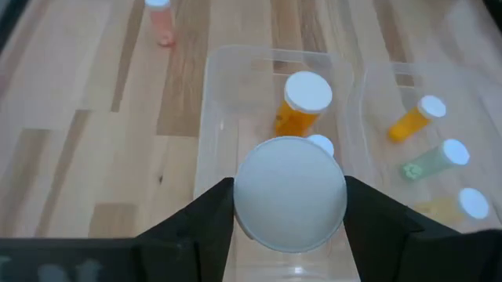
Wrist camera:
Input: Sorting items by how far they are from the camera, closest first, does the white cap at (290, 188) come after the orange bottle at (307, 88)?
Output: no
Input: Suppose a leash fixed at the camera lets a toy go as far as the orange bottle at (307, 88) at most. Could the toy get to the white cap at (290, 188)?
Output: yes
